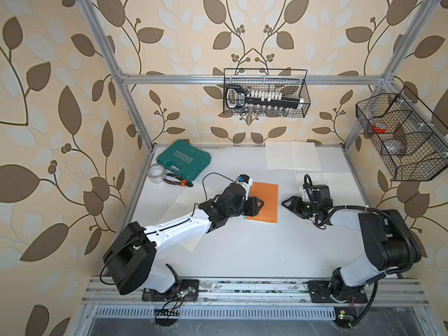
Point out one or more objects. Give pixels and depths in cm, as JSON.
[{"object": "clear tape roll", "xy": [157, 173], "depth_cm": 110.3}, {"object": "orange black pliers", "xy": [183, 183], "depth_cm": 105.3}, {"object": "green plastic tool case", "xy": [180, 158], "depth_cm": 110.6}]
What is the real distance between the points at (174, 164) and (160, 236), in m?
0.679
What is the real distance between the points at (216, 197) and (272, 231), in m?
0.392
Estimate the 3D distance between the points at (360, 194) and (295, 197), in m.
0.390
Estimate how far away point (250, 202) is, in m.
0.724
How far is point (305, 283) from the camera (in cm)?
78.1
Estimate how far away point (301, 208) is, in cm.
85.3
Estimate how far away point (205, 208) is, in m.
0.614
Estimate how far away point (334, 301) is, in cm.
72.8
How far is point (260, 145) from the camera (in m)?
1.268
